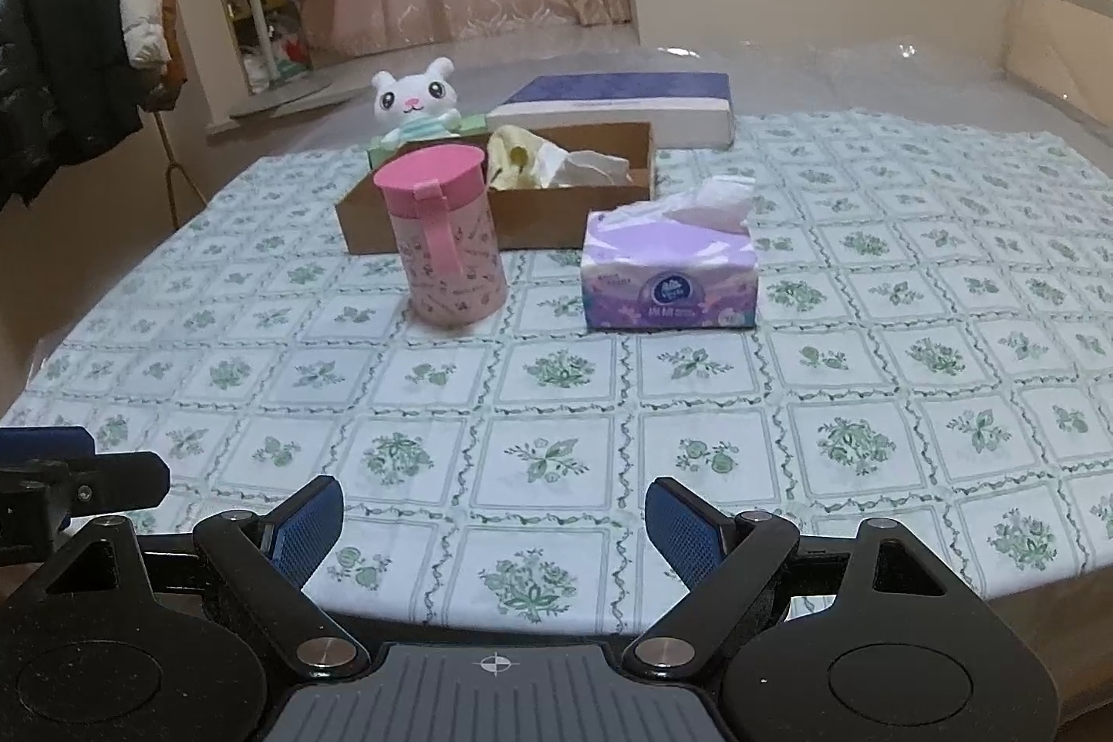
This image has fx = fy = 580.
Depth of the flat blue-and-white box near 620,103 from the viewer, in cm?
76.4 cm.
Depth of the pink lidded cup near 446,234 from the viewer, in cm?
44.2 cm.
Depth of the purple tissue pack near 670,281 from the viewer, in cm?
41.3 cm.
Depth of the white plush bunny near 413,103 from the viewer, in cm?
78.2 cm.
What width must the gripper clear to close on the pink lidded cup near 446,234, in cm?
8.4 cm.
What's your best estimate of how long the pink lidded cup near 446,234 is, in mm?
159 mm.
